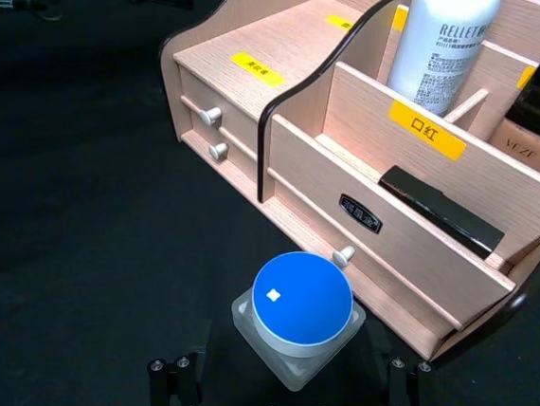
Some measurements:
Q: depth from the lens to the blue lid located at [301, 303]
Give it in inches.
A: Close to 7.6 in.
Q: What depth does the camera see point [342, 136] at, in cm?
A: Looks like 27.8 cm.
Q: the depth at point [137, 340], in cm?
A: I'd say 23.4 cm.
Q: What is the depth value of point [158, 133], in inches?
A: 14.0 in or so.
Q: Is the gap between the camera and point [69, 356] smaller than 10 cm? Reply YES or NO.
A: NO
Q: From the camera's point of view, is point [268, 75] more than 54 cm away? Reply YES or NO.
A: NO
